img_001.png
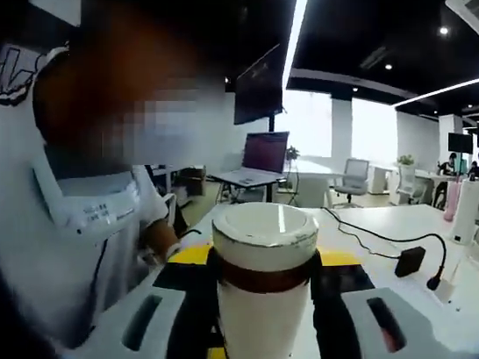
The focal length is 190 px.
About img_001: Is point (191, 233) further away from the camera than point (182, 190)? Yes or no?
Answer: No
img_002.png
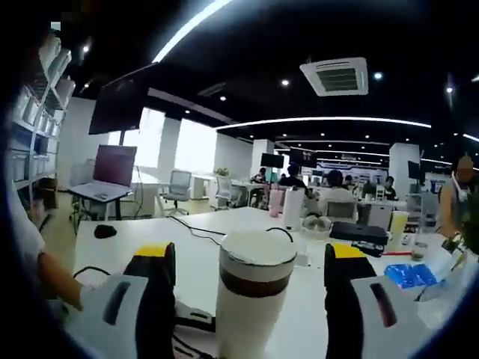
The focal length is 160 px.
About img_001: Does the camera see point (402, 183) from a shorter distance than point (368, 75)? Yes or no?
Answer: Yes
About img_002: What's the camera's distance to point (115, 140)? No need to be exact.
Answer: 2.8 m
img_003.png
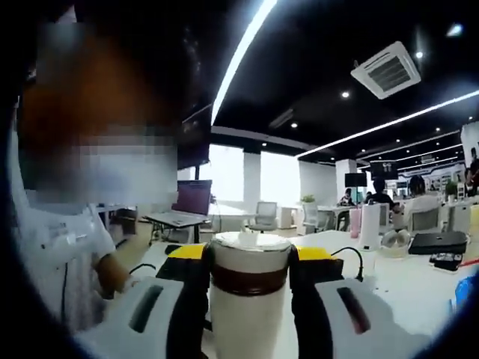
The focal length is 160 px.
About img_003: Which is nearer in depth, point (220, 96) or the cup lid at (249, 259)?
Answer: The cup lid at (249, 259)
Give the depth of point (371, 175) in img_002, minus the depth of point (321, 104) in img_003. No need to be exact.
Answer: 1.5 m
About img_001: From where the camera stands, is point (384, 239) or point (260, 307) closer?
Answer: Point (260, 307)
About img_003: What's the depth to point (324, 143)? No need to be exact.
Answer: 4.6 m
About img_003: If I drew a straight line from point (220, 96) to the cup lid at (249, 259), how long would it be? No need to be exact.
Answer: 2.7 m
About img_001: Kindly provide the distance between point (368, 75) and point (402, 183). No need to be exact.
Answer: 2.4 m
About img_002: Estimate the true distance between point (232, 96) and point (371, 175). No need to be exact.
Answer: 5.2 m
